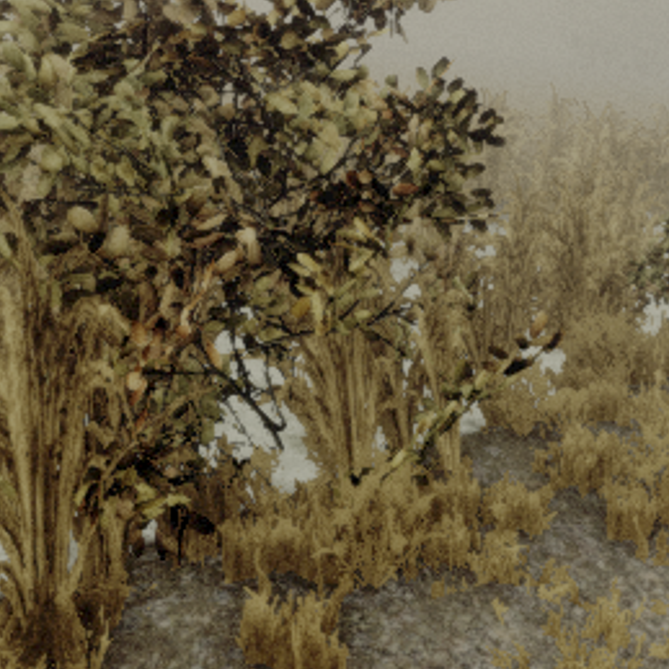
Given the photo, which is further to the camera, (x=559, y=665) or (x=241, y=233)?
(x=559, y=665)

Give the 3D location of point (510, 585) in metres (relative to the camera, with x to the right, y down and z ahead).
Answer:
(0.94, 1.25, 4.59)

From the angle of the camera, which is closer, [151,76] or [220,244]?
[151,76]

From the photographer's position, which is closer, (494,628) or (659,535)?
(494,628)

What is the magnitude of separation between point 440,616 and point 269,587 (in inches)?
33.0

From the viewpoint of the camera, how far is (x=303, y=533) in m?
4.60

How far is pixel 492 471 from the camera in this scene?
18.5 ft

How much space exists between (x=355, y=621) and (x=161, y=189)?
7.42 feet

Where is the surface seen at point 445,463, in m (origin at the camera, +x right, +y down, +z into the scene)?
(0.76, 0.79, 5.66)

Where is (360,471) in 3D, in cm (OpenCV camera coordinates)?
(15, 62, 431)

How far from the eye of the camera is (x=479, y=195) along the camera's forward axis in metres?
5.42

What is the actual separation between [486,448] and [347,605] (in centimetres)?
195

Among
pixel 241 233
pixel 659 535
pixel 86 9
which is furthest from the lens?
pixel 659 535

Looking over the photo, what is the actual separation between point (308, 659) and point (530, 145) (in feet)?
50.3

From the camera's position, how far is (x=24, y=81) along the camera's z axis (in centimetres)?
380

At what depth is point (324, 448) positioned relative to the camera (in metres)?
6.04

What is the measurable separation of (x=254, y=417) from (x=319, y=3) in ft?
13.2

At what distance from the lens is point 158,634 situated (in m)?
4.25

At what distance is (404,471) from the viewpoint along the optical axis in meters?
4.52

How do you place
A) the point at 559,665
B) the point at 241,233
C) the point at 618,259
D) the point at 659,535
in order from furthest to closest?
1. the point at 618,259
2. the point at 659,535
3. the point at 559,665
4. the point at 241,233

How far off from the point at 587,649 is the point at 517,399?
2.34 metres

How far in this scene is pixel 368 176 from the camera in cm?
360

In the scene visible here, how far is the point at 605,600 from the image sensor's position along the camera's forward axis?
4.19 m
